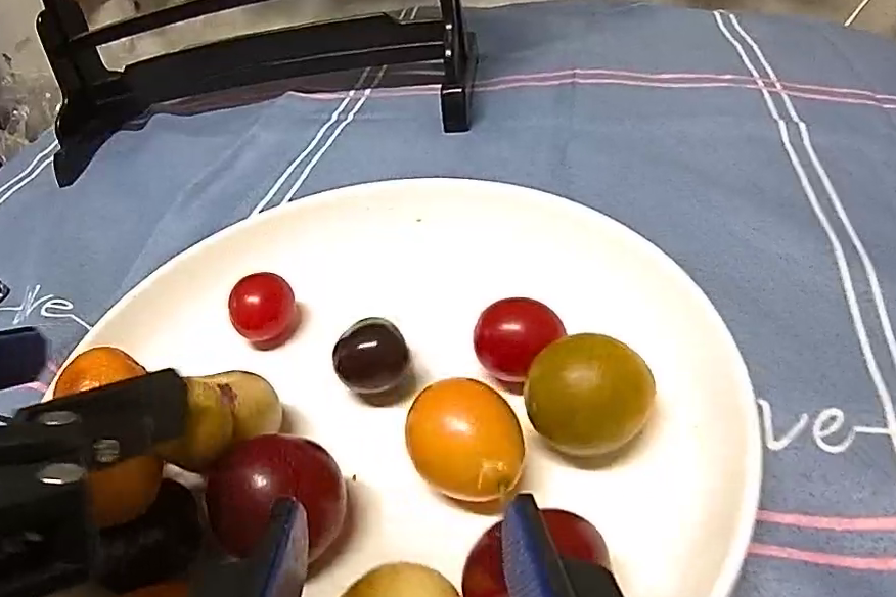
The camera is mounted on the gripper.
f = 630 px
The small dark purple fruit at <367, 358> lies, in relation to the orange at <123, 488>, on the right side of it in the image.
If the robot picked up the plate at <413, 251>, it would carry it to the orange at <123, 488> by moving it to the left in the frame.
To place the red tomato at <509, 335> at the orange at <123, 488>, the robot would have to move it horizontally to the left in the image.
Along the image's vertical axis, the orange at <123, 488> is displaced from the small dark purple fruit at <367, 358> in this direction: down.
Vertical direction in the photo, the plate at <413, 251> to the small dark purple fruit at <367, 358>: down.
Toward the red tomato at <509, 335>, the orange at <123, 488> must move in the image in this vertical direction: up.
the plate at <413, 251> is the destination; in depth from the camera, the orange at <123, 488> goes farther
